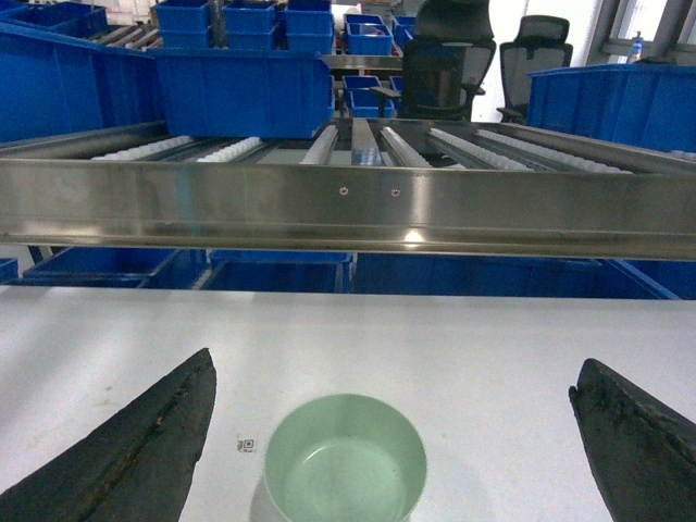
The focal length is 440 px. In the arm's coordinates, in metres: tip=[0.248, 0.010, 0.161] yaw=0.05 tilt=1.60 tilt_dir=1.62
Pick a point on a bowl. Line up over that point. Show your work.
Bowl: pixel (345, 460)
Spot straight below the gripper: below the image
Gap right in the image: about -0.016 m
Gap up in the image: about 0.165 m
Image right, in the arm's axes = (cos(yaw), sin(yaw)) = (cos(0.05), sin(0.05)) = (0.999, 0.050)
Image up, in the arm's axes = (-sin(yaw), cos(yaw)) = (-0.050, 0.999)
Move = gap right * image right + gap up * image up = -0.016 * (0.999, 0.050) + 0.165 * (-0.050, 0.999) = (-0.024, 0.164) m
New position = tip + move = (0.248, 0.010) + (-0.024, 0.164) = (0.224, 0.174) m
Distance to move = sqrt((-0.024)^2 + 0.164^2) = 0.166 m
Lined up already (within 0.02 m)? 0.166 >= 0.02, so no
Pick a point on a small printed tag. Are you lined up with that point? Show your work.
Small printed tag: pixel (247, 444)
Spot straight below the gripper: below the image
Gap right in the image: about -0.101 m
Gap up in the image: about 0.178 m
Image right, in the arm's axes = (cos(yaw), sin(yaw)) = (cos(0.05), sin(0.05)) = (0.999, 0.050)
Image up, in the arm's axes = (-sin(yaw), cos(yaw)) = (-0.050, 0.999)
Move = gap right * image right + gap up * image up = -0.101 * (0.999, 0.050) + 0.178 * (-0.050, 0.999) = (-0.110, 0.173) m
New position = tip + move = (0.248, 0.010) + (-0.110, 0.173) = (0.138, 0.183) m
Distance to move = sqrt((-0.110)^2 + 0.173^2) = 0.205 m
Lined up (within 0.02 m)? 0.205 >= 0.02, so no
